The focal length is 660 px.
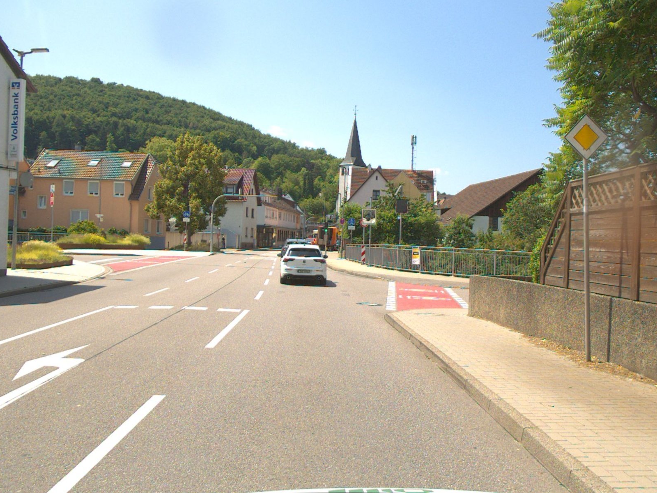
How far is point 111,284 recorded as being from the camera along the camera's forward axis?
2235 cm

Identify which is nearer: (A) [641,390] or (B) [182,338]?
(A) [641,390]

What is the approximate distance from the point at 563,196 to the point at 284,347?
16.2ft

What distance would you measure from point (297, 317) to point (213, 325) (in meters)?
2.55

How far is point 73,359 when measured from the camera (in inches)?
326

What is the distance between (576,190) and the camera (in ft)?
32.3

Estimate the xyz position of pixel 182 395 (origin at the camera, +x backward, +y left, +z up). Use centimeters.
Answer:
(-666, 145, -142)

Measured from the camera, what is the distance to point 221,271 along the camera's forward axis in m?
31.3

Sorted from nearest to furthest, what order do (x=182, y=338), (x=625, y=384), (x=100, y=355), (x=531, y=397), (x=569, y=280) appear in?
(x=531, y=397), (x=625, y=384), (x=100, y=355), (x=569, y=280), (x=182, y=338)

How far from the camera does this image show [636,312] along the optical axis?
25.1ft

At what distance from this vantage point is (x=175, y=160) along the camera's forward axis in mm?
66018

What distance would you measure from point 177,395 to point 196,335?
3999mm

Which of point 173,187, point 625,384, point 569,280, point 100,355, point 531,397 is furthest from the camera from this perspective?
point 173,187

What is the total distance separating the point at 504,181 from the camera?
77.5 m

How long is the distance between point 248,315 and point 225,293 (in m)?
5.67

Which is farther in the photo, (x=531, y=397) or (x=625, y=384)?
(x=625, y=384)

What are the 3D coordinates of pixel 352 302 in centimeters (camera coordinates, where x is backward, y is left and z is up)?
(-1874, -69, -151)

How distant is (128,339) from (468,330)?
18.5 ft

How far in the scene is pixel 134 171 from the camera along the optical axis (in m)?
68.6

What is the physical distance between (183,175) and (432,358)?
2321 inches

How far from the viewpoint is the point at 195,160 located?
210 ft

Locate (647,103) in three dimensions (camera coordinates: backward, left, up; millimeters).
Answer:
(-8519, -4151, 1772)
